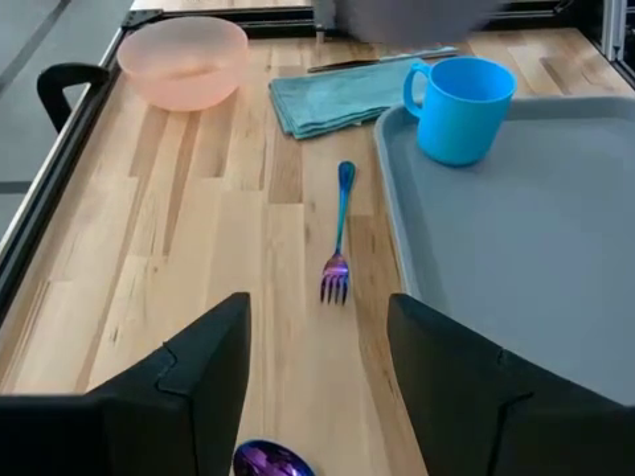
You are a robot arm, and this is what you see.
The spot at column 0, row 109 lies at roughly 204.3 centimetres from the camera.
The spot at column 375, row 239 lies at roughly 43.4 centimetres from the camera.
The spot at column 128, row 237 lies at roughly 43.0 centimetres from the camera.
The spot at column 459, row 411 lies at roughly 7.3 centimetres from the camera.
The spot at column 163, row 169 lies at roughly 49.7 centimetres from the camera.
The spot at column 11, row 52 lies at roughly 243.5 centimetres from the camera.
